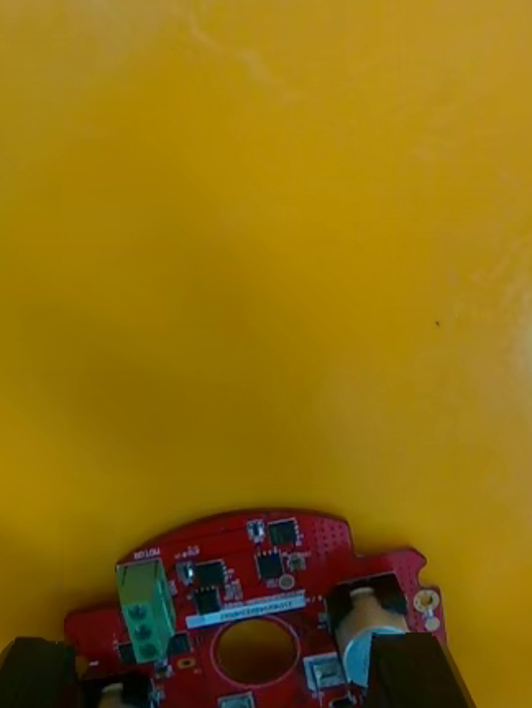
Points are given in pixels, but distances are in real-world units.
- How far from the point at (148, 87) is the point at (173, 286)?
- 3.5 centimetres.
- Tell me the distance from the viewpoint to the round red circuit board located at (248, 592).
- 14.9 centimetres.
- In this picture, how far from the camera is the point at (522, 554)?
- 15.9 centimetres.
